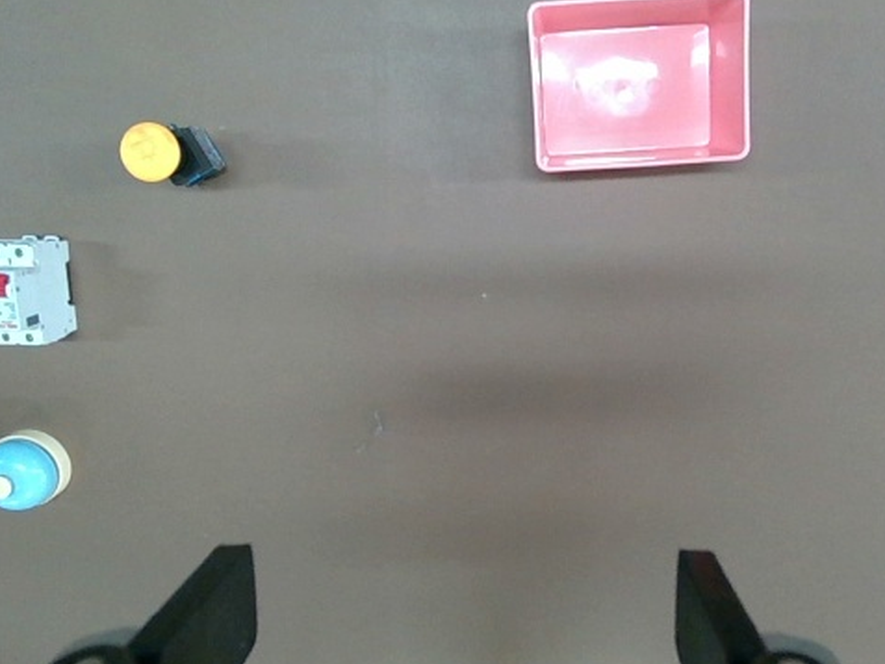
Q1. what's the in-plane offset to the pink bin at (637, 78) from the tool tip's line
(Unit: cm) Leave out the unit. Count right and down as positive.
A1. 10.1, -18.5

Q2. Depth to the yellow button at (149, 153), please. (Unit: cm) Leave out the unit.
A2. 47.2

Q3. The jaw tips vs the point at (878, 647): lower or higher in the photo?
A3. Higher.

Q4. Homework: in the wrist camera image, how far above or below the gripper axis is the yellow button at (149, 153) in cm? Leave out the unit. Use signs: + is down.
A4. -12.5

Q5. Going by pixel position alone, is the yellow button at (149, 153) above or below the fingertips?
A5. Above.

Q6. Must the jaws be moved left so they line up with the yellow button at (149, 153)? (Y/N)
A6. Y.

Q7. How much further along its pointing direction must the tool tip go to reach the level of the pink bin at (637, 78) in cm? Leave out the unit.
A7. 39.2

